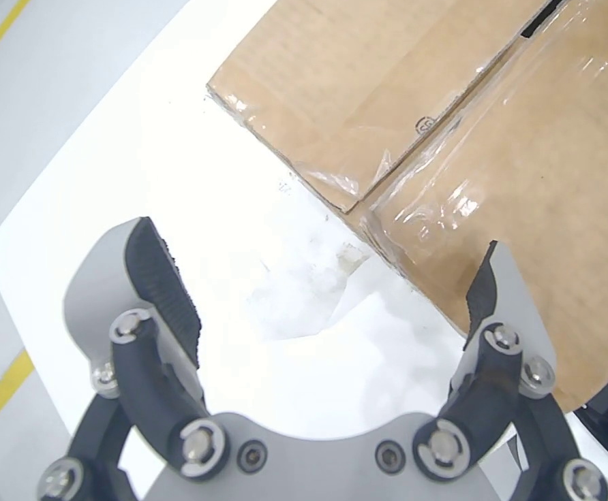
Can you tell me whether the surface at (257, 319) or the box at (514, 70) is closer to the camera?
box at (514, 70)

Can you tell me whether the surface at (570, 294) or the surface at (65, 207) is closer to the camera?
surface at (570, 294)

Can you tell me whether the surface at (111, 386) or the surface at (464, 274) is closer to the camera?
surface at (111, 386)

